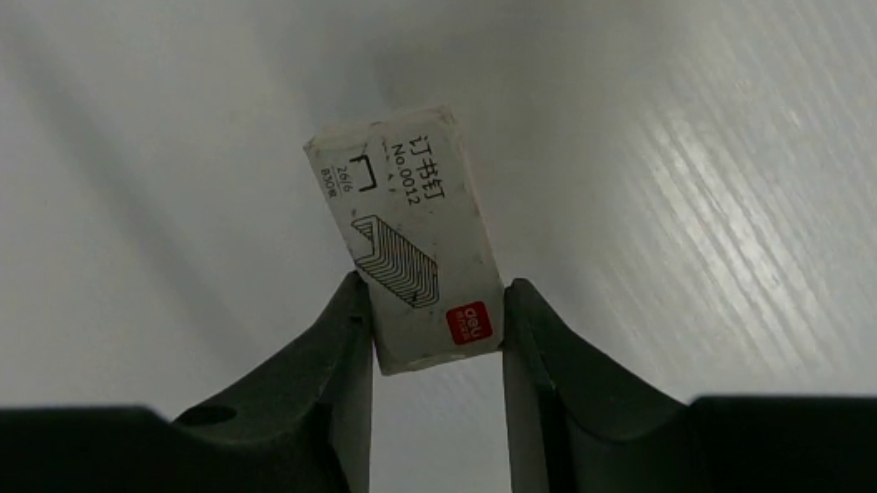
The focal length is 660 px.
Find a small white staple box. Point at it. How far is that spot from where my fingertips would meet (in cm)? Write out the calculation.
Where the fingertips would meet: pixel (442, 290), depth ≈ 14.9 cm
Small white staple box: pixel (406, 234), depth ≈ 13.4 cm
Ahead = object depth - fingertip depth = 13.4 - 14.9 = -1.5 cm
Right of the fingertips ≈ -0.7 cm
Down from the fingertips ≈ -1.4 cm
Straight-line distance = sqrt(ahead^2 + right^2 + down^2) = sqrt((-1.5)^2 + (-0.7)^2 + (-1.4)^2) = 2.2 cm
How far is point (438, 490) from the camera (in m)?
0.190
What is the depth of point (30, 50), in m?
0.179
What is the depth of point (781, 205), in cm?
15.2
